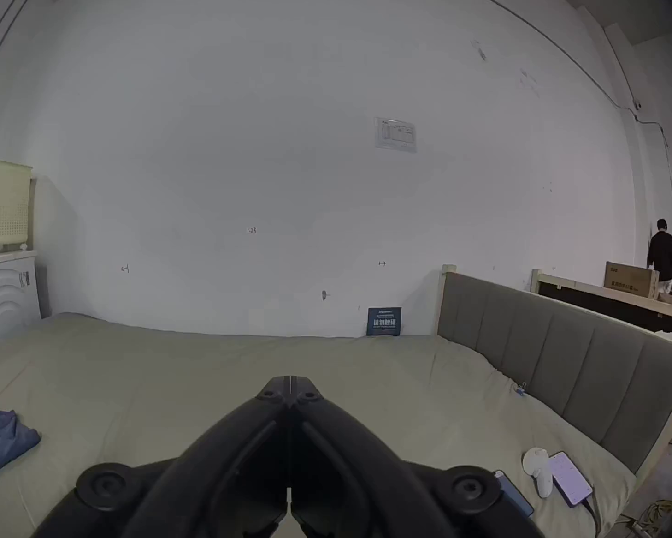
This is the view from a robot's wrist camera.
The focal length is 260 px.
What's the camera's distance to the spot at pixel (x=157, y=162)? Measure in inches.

37.2 in

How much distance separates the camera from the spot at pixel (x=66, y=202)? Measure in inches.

32.9 in

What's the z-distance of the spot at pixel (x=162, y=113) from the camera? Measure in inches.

35.8 in

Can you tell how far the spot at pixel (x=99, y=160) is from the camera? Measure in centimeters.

85.9 cm

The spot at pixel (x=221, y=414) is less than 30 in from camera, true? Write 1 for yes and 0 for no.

1

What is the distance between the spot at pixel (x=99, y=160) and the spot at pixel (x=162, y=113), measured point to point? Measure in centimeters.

40.9 cm

